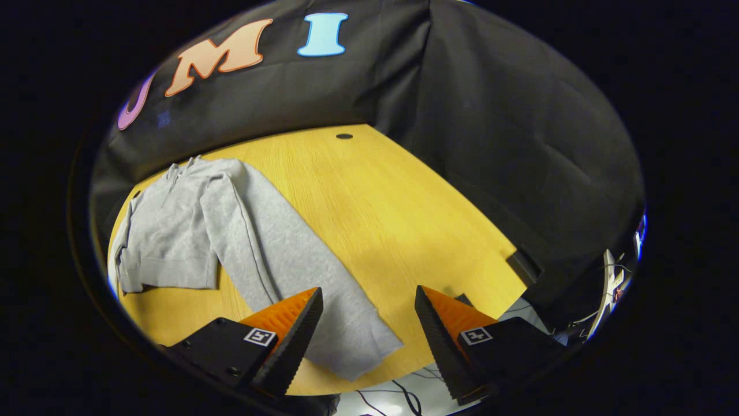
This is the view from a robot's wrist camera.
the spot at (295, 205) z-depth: 32.0 centimetres
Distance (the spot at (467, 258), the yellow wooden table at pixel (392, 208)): 16.4 centimetres
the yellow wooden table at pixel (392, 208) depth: 33.4 centimetres
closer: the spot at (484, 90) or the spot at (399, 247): the spot at (399, 247)
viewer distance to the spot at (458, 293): 21.3 centimetres
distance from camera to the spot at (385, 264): 24.5 centimetres
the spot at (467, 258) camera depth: 25.8 centimetres
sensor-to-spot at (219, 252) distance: 20.4 centimetres
